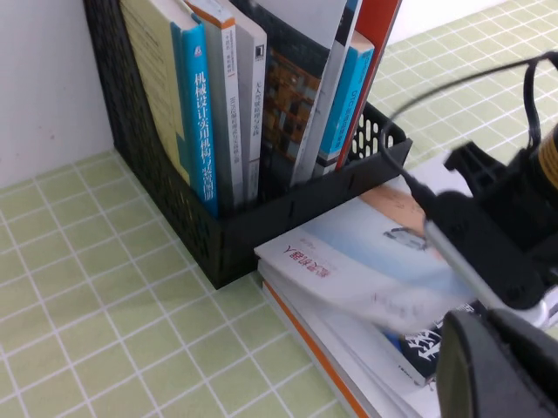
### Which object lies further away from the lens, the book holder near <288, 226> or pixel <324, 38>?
That would be the book holder near <288, 226>.

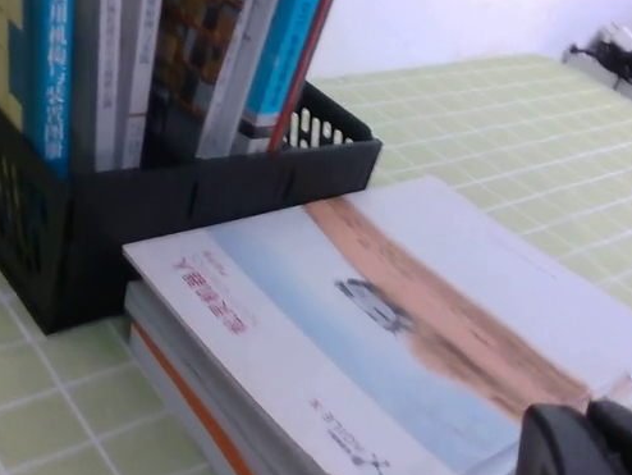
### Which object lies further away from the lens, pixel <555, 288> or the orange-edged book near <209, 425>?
That would be pixel <555, 288>.

